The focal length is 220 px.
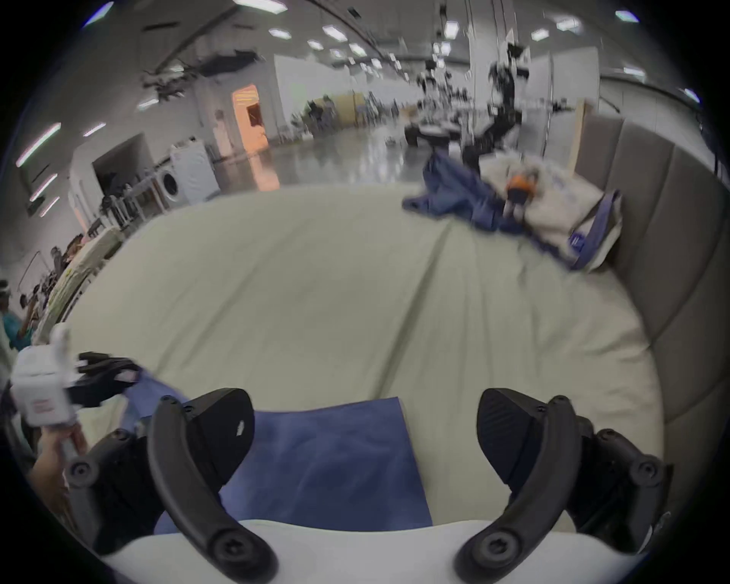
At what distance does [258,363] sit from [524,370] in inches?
11.98

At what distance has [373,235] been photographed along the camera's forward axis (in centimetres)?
38.2

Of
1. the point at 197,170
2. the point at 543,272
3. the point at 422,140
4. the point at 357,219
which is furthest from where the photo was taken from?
the point at 422,140

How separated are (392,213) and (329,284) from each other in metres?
0.231

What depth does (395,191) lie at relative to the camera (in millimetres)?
525

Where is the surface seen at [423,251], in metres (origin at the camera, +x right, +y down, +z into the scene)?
(0.095, -0.066, 0.339)

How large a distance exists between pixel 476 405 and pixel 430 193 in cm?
45.5

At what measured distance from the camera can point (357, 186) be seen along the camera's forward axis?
0.572 meters

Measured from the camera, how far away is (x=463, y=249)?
1.096 ft

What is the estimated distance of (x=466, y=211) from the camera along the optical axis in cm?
40.0

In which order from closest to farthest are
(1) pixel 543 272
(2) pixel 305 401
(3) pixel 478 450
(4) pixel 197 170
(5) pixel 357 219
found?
(3) pixel 478 450
(2) pixel 305 401
(1) pixel 543 272
(5) pixel 357 219
(4) pixel 197 170

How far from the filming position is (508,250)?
325 millimetres

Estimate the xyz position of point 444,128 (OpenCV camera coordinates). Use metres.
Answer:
(1.267, -2.604, 2.650)

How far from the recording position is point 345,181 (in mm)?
1979

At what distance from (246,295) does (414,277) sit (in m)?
0.256

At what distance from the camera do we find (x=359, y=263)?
1.091 ft

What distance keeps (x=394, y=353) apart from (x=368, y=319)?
54 millimetres

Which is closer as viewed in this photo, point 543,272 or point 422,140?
point 543,272

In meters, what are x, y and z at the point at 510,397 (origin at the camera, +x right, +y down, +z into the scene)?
(0.057, 0.041, 0.066)

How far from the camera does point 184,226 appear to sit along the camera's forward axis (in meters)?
0.586

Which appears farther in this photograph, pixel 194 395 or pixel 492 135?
pixel 492 135

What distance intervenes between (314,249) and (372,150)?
11.301 ft

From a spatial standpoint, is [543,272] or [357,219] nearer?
[543,272]
